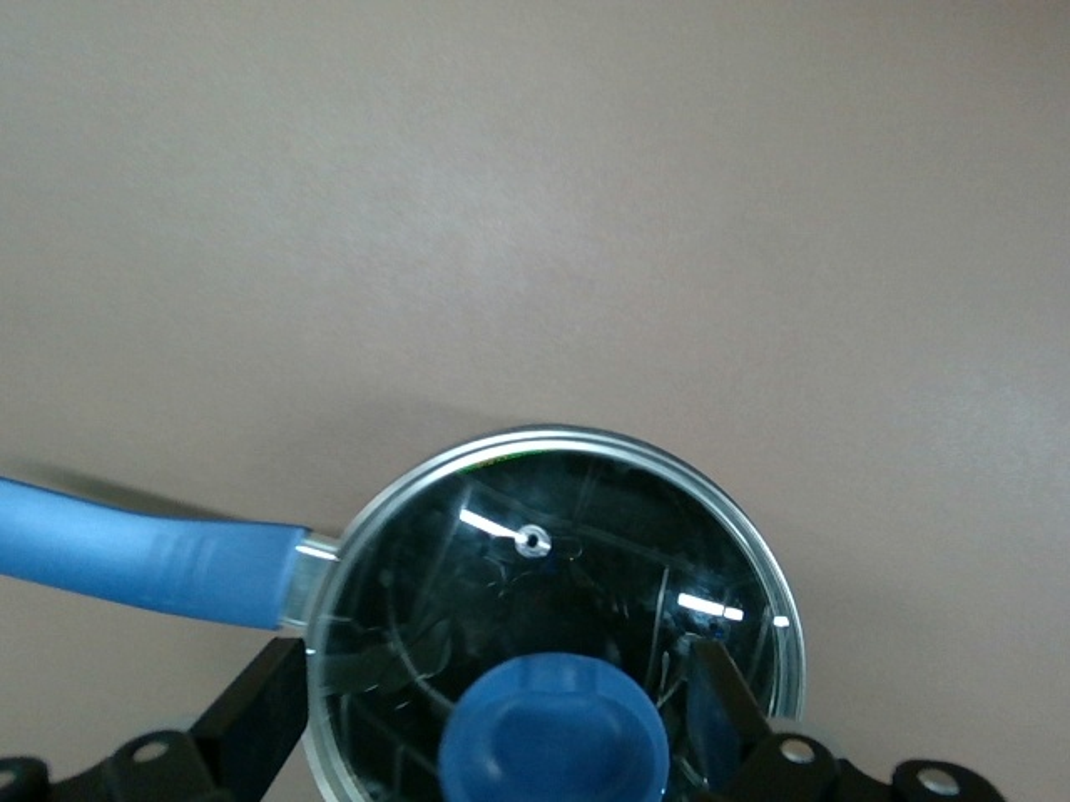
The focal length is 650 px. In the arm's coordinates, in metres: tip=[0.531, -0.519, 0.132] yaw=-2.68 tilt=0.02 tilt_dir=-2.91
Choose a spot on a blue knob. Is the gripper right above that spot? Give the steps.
Blue knob: at (552, 742)
Spot straight below the gripper: (505, 594)
Offset right in the picture: about 0.013 m
Offset up in the picture: about -0.017 m
Picture right, in the arm's axes = (cos(yaw), sin(yaw)) = (cos(-2.68), sin(-2.68)) = (-0.895, -0.445)
Picture up, in the arm's axes = (-sin(yaw), cos(yaw)) = (0.445, -0.895)
Move = offset right * picture right + offset up * picture up = 0.013 * (-0.895, -0.445) + (-0.017) * (0.445, -0.895) = (-0.019, 0.009) m
Goal = tip + move = (0.531, -0.519) + (-0.019, 0.009) = (0.512, -0.510) m
Length of the move = sqrt((-0.019)^2 + 0.009^2) = 0.021 m
Lined up (within 0.02 m)? 0.021 >= 0.02, so no
